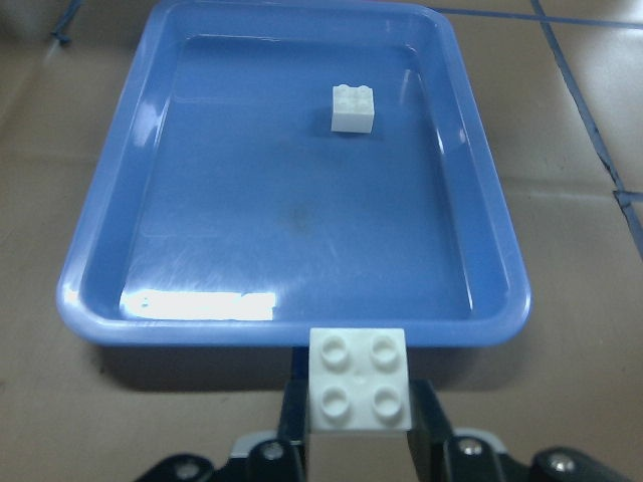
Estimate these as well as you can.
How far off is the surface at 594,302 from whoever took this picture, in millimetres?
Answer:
302mm.
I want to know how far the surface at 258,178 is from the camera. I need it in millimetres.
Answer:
343mm.
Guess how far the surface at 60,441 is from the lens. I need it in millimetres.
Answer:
234mm.
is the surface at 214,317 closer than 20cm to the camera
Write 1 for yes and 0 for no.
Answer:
0
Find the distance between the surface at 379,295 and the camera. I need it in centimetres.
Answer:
29.4cm.
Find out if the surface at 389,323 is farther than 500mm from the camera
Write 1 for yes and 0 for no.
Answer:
0
